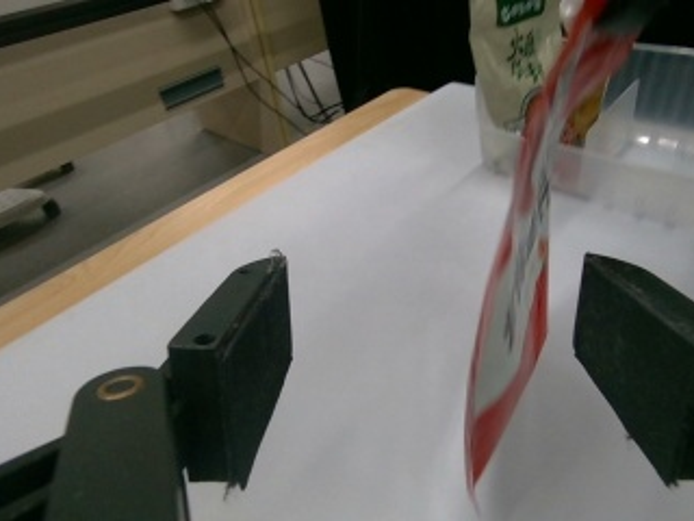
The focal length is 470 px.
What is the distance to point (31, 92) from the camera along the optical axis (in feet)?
3.973

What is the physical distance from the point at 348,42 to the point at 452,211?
1.197 meters

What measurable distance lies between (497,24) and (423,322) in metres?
0.277

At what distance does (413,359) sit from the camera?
0.996 ft

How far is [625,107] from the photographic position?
43.6cm

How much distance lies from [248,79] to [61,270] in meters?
0.831

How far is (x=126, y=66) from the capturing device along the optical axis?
4.382 feet

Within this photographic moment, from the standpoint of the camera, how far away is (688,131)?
42.3cm

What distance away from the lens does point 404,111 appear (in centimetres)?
59.1

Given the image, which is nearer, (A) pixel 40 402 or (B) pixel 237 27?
(A) pixel 40 402

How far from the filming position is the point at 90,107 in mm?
1312

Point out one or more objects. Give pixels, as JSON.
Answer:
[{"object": "clear plastic tray", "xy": [686, 140]}]

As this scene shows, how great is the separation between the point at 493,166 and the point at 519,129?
1.64 inches

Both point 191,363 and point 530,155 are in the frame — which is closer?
point 191,363

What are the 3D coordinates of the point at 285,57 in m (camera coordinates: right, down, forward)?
(-0.211, -0.703, 1.653)

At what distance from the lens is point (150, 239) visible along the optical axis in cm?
48.5

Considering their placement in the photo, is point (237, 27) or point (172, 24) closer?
point (172, 24)

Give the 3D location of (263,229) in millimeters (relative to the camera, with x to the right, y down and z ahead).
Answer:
(-76, -29, 440)
